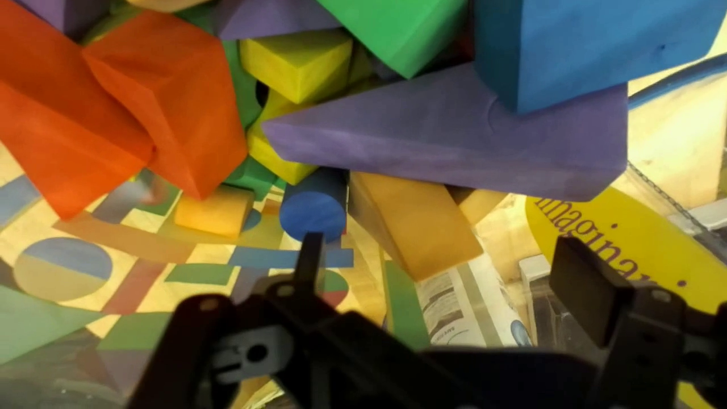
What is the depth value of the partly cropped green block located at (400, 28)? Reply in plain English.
Looking through the camera, the partly cropped green block located at (400, 28) is about 134 millimetres away.
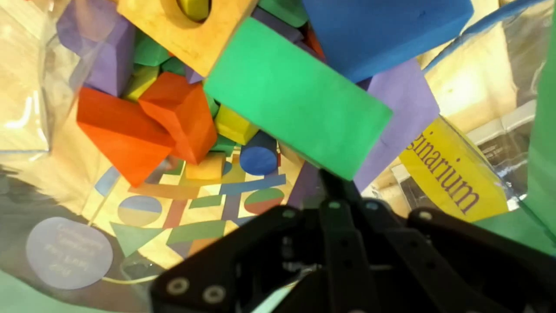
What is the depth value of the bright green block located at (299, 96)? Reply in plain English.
Looking through the camera, the bright green block located at (299, 96) is about 144 millimetres away.
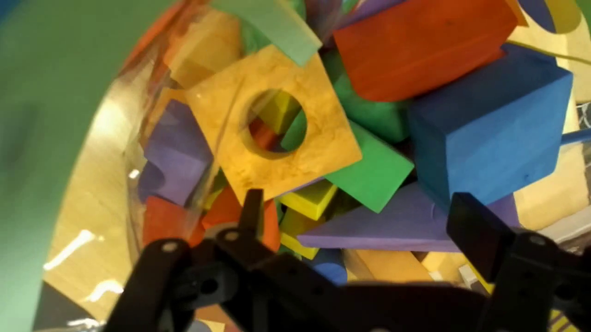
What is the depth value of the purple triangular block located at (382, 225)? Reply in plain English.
Looking through the camera, the purple triangular block located at (382, 225) is about 239 millimetres away.
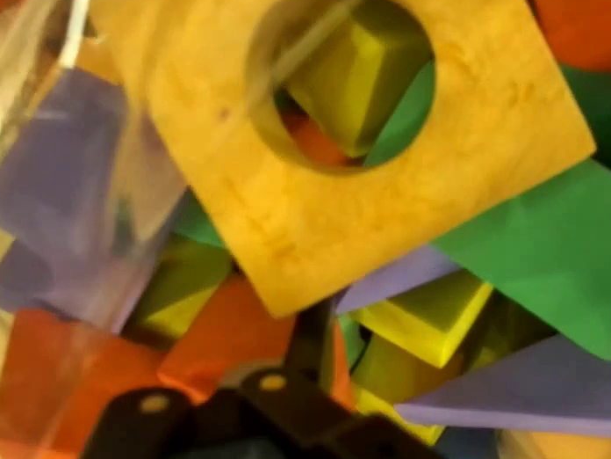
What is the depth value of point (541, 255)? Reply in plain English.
Looking through the camera, point (541, 255) is about 143 millimetres away.
